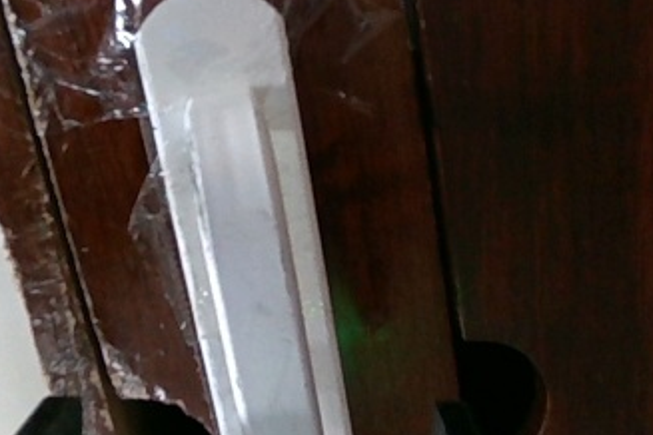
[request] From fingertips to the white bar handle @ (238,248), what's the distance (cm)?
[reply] 4
